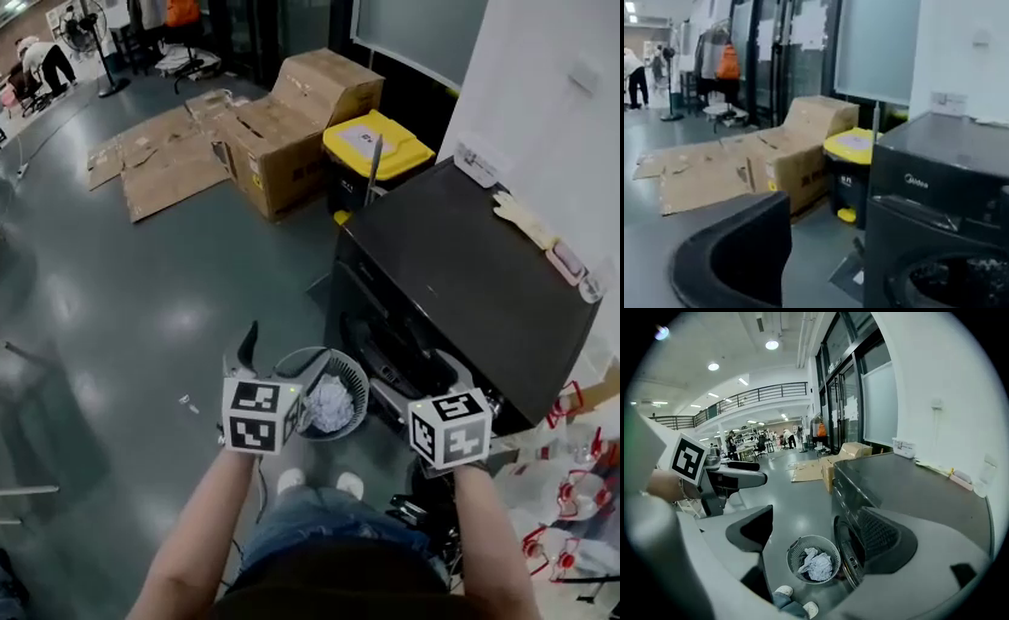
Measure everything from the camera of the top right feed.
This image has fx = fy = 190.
1. depth of the surface at column 810, row 219
[cm] A rough figure will do. Leave out the unit.
139
2. Is the surface at column 792, row 108 less than 270 cm from the camera?
Yes
3. Depth to the surface at column 812, row 120, please. [cm] A rough figure will do. Leave out the unit.
143
